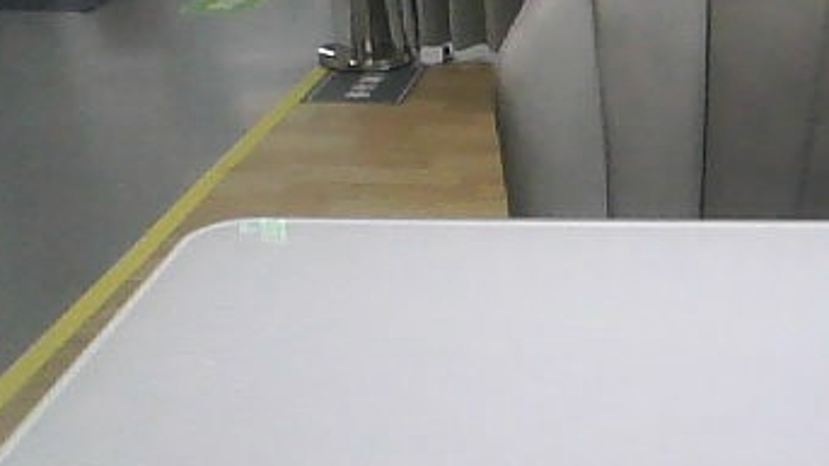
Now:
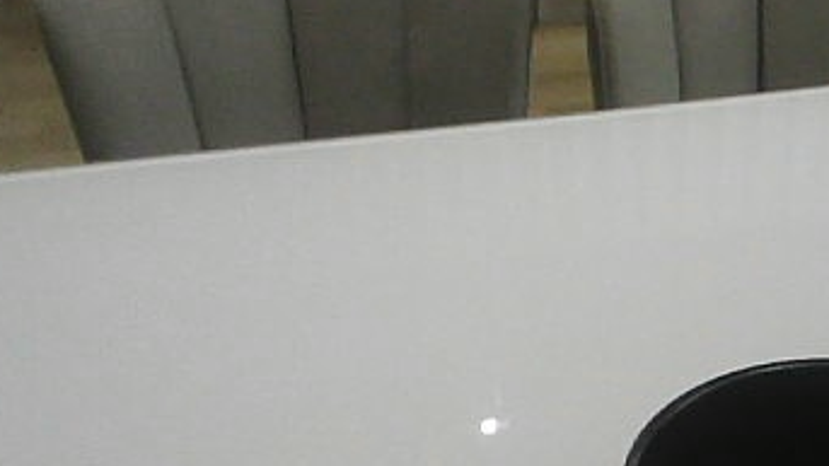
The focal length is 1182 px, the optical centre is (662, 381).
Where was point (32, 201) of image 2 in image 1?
[476, 249]
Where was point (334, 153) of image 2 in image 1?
[742, 236]
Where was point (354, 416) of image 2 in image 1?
out of view
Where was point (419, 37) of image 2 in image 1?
[823, 134]
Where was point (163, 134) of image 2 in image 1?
[577, 201]
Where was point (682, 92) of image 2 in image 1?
out of view
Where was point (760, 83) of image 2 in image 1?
out of view
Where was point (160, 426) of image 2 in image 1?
out of view
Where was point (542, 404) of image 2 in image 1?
out of view
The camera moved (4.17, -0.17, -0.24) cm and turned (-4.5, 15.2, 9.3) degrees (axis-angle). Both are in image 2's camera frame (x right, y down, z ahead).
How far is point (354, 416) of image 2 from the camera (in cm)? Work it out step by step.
Same point in image 1: out of view, so can't triangulate
Depth by eye ≈ 60.5 cm
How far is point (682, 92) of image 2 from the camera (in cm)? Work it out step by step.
Same point in image 1: out of view, so can't triangulate
Depth by eye ≈ 138.8 cm
